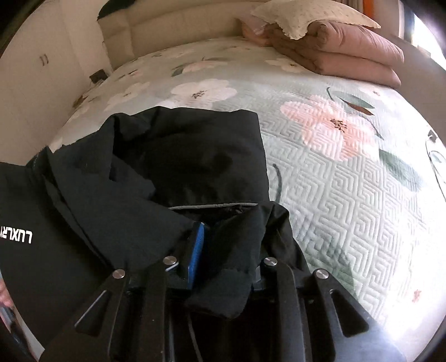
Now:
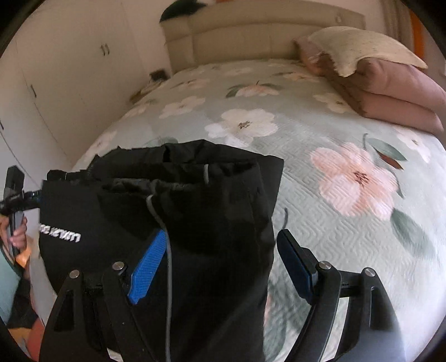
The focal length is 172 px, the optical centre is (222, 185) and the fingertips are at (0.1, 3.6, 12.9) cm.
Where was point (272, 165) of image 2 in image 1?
[245, 118]
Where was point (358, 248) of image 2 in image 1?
[363, 191]
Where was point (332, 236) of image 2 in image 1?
[334, 183]
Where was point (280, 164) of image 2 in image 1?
[253, 117]
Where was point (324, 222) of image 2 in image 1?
[320, 171]
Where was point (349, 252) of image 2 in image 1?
[357, 197]
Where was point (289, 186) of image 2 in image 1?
[269, 141]
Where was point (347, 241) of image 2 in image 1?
[350, 186]
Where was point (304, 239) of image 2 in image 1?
[307, 194]
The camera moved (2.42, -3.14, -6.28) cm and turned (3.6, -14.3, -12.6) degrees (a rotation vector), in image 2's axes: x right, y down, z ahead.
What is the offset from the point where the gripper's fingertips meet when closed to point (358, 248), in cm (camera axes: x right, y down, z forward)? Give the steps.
Same point in image 1: (363, 191)
Lens distortion: large, but it has little effect on this depth
Corrected for the turn = (363, 191) rotated by (-3.6, 14.3, 12.6) degrees = (450, 251)
Disparity in x = 450 − 358 = 92 px
Pixels from centre = 450 − 222 = 228 px
Depth = (focal length × move right − pixels from centre × move ahead) / disparity = (172 × 2.42 − 228 × (-6.28)) / 92 = (416.24 − (-1431.84)) / 92 = 1848.08 / 92 = 20.1 cm
Right of the camera ≈ 22.1 cm
Down from the camera ≈ 10.4 cm
From the fingertips = (right, down, depth) − fingertips = (22.1, 10.4, 20.1) − (0.1, 3.6, 12.9) = (22.0, 6.8, 7.2) cm
Between the fingers? no
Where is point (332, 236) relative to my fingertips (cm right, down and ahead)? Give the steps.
Same point in image 1: (334, 183)
Lens distortion: large, but it has little effect on this depth
Corrected for the turn = (334, 183) rotated by (-3.6, 14.3, 12.6) degrees = (405, 231)
Disparity in x = 405 − 332 = 73 px
Pixels from centre = 405 − 222 = 183 px
Depth = (focal length × move right − pixels from centre × move ahead) / disparity = (172 × 2.42 − 183 × (-6.28)) / 73 = (416.24 − (-1149.24)) / 73 = 1565.48 / 73 = 21.4 cm
Right of the camera ≈ 16.7 cm
Down from the camera ≈ 7.8 cm
From the fingertips = (right, down, depth) − fingertips = (16.7, 7.8, 21.4) − (0.1, 3.6, 12.9) = (16.6, 4.2, 8.5) cm
Between the fingers? no
